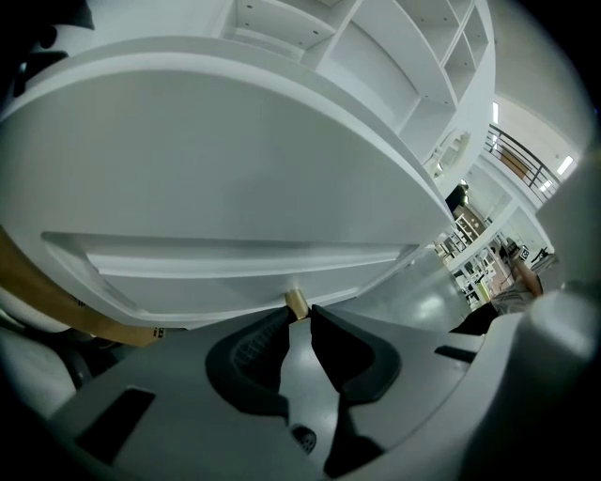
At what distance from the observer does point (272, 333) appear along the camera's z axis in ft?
0.237

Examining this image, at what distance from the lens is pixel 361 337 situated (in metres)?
0.058

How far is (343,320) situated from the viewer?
0.076 metres

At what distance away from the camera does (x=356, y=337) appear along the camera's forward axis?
5.9 centimetres

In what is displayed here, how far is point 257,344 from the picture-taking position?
2.39 inches

